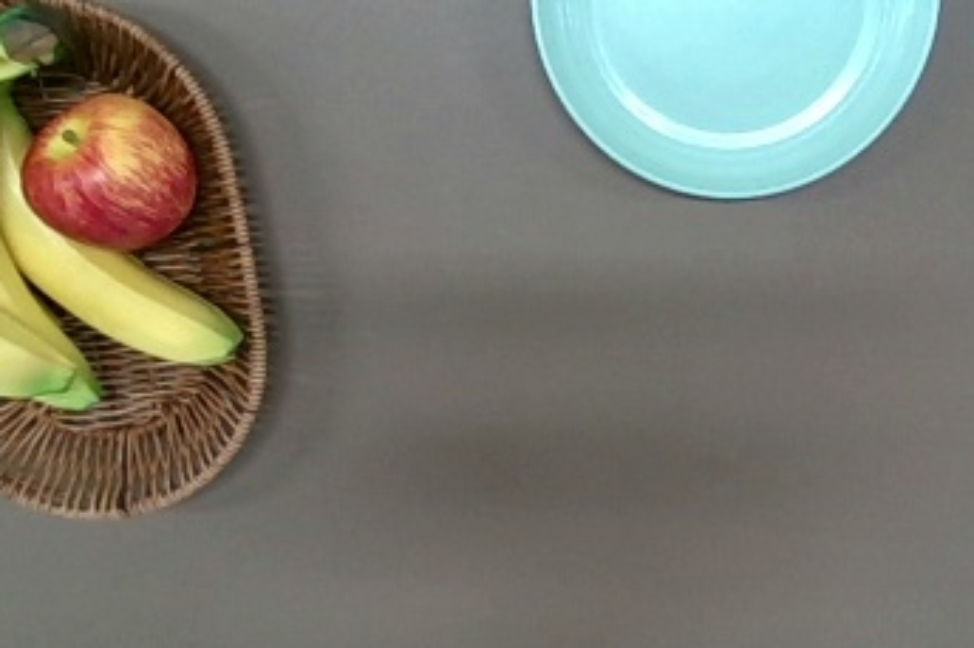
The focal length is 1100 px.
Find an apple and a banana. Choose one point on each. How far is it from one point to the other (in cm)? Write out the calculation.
Apple: at (106, 171), depth: about 50.5 cm
Banana: at (106, 287), depth: about 54.1 cm
Difference in the image plane: about 5.6 cm
Depth difference = 54.1 - 50.5 = 3.6 cm
Total distance = sqrt(difference in the image plane^2 + depth difference^2) = sqrt(5.6^2 + 3.6^2) = 6.7 cm
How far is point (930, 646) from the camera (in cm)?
63.2
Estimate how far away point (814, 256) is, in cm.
58.3
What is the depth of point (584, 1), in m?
0.544
